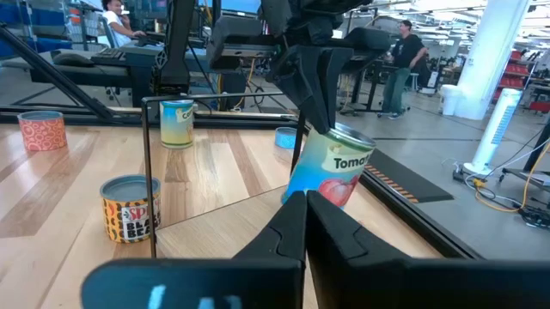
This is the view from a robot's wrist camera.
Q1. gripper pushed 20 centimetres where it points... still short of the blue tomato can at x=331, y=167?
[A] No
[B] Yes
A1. A

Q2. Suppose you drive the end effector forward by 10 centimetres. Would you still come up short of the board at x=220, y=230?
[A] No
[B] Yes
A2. B

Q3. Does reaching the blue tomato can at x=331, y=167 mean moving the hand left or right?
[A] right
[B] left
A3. A

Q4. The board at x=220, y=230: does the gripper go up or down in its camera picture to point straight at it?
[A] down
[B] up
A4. A

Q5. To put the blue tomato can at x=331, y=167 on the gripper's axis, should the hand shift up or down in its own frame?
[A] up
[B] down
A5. B

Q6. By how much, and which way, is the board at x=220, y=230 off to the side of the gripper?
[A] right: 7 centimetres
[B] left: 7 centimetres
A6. B

